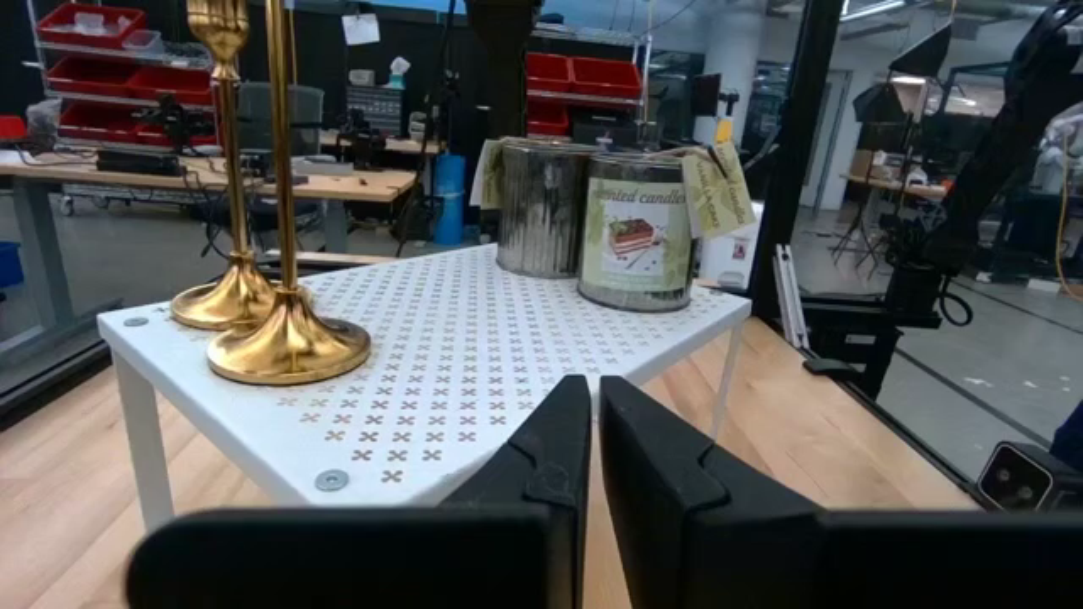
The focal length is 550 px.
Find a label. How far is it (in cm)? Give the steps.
Position in the image: (637, 230)
Endpoints: (634, 290), (641, 183)
Apparent span = √((641 − 634)² + (290 − 183)²) = 107 px
True span ≈ 6.3 cm
Depth = focal length × true span / apparent span = 550 × 6.3 / 107 = 32.4 cm
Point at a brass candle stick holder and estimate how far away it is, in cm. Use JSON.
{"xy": [291, 352], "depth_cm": 22.2}
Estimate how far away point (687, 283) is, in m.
0.35
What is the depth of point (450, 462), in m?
0.18
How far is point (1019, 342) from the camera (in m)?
3.43
